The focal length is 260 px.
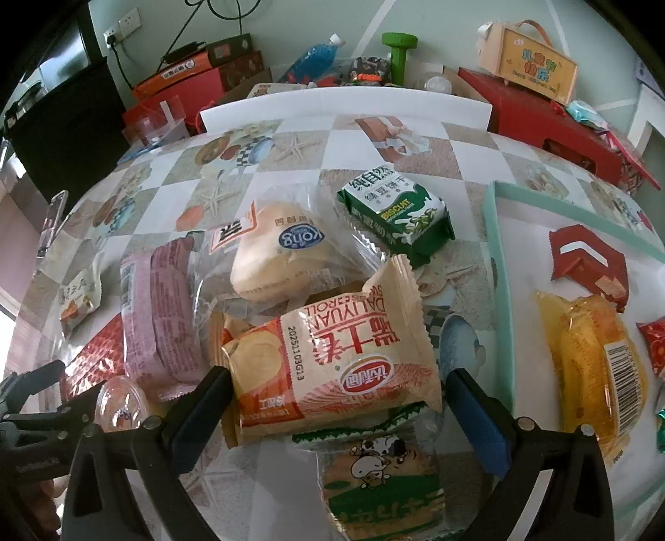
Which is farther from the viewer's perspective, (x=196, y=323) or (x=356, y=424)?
(x=196, y=323)

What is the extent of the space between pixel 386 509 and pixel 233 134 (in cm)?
34.8

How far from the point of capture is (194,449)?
0.213 feet

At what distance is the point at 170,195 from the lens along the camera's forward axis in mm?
207

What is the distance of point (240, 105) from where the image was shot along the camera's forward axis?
10.30 inches

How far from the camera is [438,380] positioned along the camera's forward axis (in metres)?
0.091

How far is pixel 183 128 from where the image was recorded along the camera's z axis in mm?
368

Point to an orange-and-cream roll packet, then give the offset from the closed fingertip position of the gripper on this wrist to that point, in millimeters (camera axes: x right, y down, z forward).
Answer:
(333, 366), offset (-2, -11, -41)

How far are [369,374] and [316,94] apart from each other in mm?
321

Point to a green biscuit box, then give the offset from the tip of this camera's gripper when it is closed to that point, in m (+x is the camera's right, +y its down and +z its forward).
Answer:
(395,212), offset (0.033, -0.083, 0.010)

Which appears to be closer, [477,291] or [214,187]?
[477,291]

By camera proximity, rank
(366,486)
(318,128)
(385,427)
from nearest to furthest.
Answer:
(366,486)
(385,427)
(318,128)

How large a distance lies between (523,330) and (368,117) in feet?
0.847

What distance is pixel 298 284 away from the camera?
11.3 cm

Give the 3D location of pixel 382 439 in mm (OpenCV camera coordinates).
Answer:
(18, 57, 87)

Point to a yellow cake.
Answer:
(599, 366)

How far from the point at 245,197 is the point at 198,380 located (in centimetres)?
14.6

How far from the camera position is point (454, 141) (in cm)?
20.9

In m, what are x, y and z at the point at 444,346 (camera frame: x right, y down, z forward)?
(0.056, 0.028, 0.125)

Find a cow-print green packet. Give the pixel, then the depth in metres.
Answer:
(382, 479), 0.078 metres

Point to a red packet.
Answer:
[590,262]

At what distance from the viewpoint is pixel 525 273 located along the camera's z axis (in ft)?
0.447

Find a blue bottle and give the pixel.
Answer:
(312, 58)
